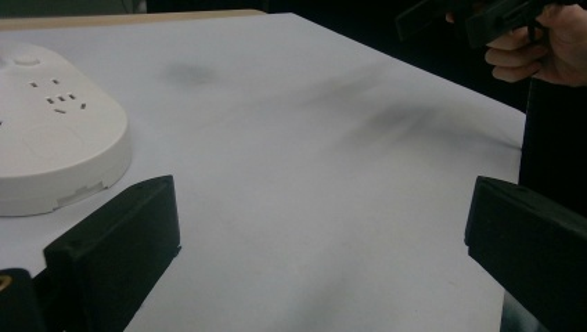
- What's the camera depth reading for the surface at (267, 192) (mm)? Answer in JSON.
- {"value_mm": 223}
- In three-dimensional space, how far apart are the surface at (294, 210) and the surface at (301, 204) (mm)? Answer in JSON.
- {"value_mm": 10}
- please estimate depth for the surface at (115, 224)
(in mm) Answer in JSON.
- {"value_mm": 63}
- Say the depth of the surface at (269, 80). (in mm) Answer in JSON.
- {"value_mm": 368}
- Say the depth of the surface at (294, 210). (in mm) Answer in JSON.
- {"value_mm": 216}
